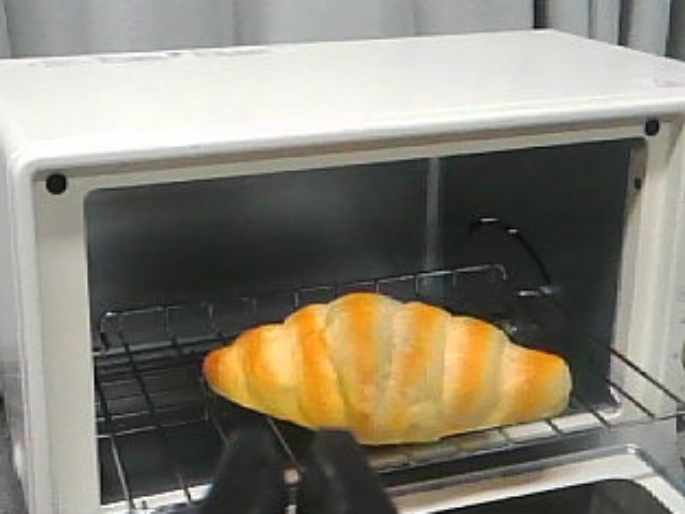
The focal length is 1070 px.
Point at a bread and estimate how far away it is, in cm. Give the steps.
Location: (390, 370)
Edges: (235, 341), (563, 407)
Span in the image = sqrt((563 - 235)**2 + (407 - 341)**2) = 335 px
Physical span ~ 14.5 cm
Distance from the camera = focal length * physical span / span in the image = 1070 * 14.5 / 335 = 46.3 cm
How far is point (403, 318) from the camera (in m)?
0.456
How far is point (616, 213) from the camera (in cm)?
53.4
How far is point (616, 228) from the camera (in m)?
0.535
